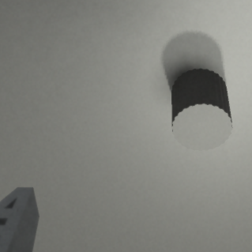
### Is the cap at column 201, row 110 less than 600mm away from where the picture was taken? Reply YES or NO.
YES

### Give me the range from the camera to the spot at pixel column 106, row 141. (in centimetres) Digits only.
29.6

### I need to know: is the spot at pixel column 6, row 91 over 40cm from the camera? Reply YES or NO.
NO

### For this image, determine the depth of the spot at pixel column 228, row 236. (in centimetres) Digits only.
34.3

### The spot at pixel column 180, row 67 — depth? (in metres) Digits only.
0.261

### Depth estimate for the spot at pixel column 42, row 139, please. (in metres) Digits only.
0.298

